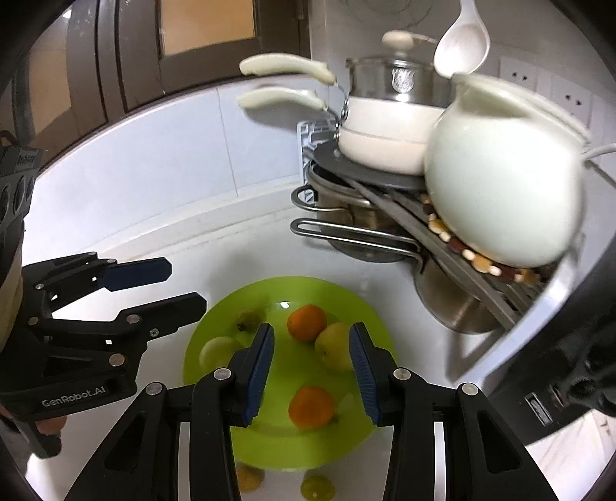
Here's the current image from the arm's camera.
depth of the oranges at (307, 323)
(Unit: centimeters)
Approximately 22.9cm.
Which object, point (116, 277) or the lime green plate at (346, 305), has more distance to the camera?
The farther one is the lime green plate at (346, 305).
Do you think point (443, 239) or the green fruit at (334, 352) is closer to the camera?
Point (443, 239), it seems.
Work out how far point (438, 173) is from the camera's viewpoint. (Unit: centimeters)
Roughly 15.1cm from the viewpoint.
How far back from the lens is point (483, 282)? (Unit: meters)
Close to 0.142m.
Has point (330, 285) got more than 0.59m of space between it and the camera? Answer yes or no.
No.
